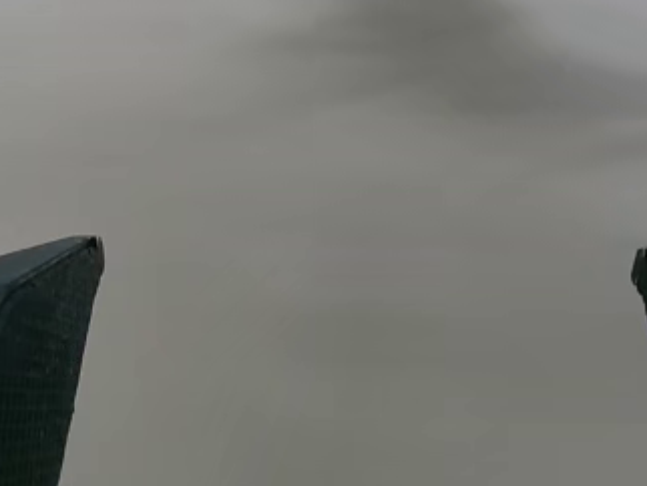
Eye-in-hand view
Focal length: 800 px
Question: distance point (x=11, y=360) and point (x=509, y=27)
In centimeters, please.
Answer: about 32.6cm

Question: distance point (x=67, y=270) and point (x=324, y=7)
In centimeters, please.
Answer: about 30.1cm

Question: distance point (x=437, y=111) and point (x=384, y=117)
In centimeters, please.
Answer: about 2.1cm

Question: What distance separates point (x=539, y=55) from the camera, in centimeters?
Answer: about 34.0cm

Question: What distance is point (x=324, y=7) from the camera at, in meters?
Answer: about 0.367m

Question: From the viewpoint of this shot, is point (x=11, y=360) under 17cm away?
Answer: yep

